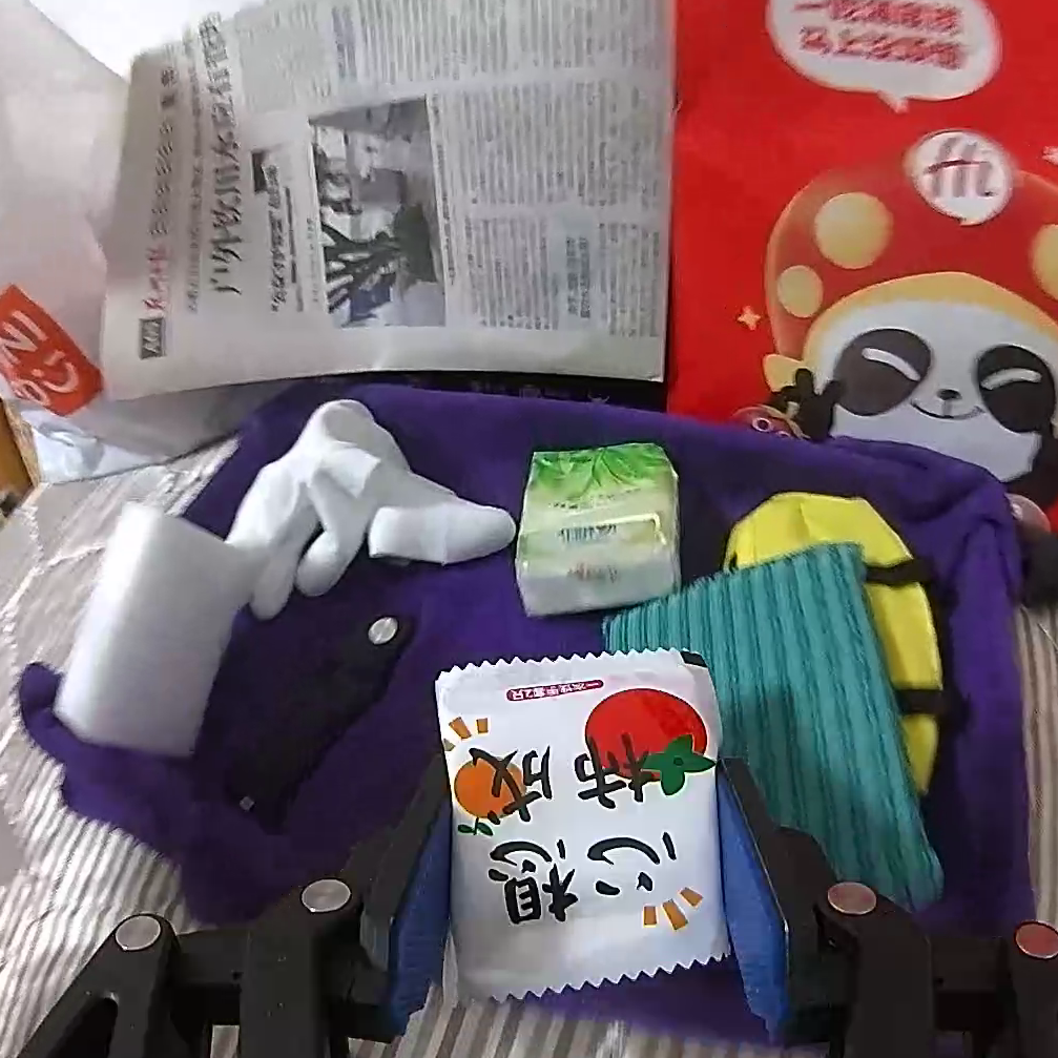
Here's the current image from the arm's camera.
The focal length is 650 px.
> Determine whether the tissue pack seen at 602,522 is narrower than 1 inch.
No
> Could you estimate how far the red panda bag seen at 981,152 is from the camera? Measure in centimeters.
14.3 centimeters
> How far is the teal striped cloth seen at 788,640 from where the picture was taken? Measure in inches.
7.0 inches
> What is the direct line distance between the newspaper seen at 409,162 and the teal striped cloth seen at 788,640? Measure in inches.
9.1 inches
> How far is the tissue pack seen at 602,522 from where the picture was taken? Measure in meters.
0.232 meters
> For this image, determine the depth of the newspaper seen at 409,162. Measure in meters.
0.208 meters
